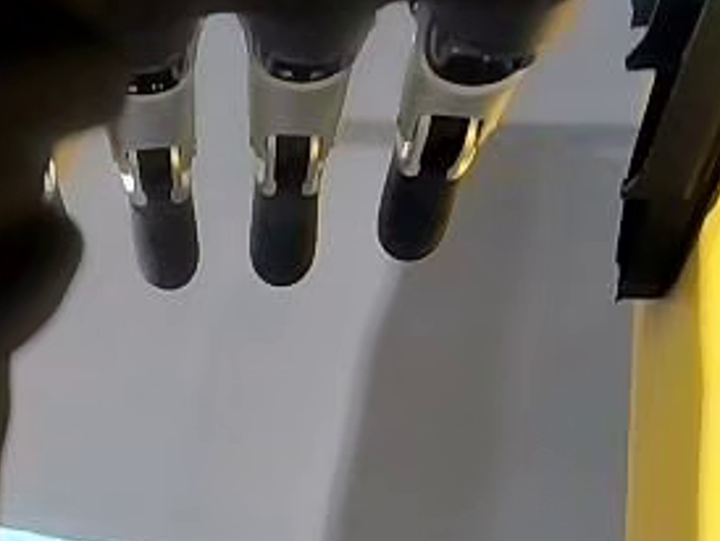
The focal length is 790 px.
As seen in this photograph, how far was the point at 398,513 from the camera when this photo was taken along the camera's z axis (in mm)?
941

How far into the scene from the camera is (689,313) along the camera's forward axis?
1.919 ft

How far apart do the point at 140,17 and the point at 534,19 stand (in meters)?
0.05

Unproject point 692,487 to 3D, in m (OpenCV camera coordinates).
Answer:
(0.200, 0.134, 0.511)

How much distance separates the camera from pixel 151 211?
0.21m

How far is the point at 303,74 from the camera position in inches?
5.32

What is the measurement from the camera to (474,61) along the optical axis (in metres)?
0.13

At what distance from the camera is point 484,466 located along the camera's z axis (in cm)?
97.1

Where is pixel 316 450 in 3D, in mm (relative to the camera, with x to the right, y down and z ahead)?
(-53, 228, 1006)

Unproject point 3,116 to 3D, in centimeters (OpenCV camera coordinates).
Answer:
(-2.4, -1.1, 5.4)

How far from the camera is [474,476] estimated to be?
0.96 m

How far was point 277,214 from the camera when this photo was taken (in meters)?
0.21

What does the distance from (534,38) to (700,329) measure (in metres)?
0.49

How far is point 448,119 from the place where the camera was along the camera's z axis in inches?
6.13
